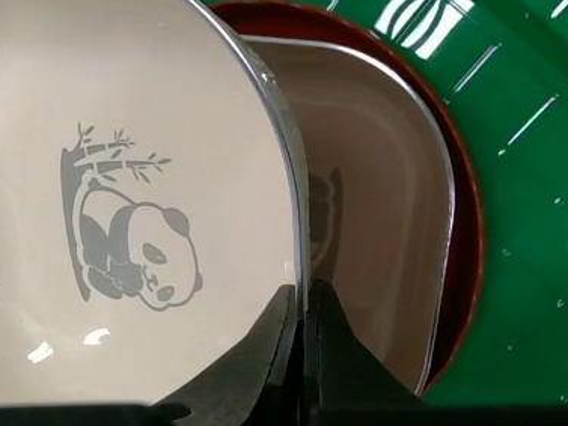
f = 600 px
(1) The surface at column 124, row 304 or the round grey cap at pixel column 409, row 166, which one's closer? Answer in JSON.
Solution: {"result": null}
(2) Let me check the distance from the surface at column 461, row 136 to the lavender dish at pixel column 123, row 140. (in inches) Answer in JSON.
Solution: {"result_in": null}
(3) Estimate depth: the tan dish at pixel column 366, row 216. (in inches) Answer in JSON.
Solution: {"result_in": 8.6}
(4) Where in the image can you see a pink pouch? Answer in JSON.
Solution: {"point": null}
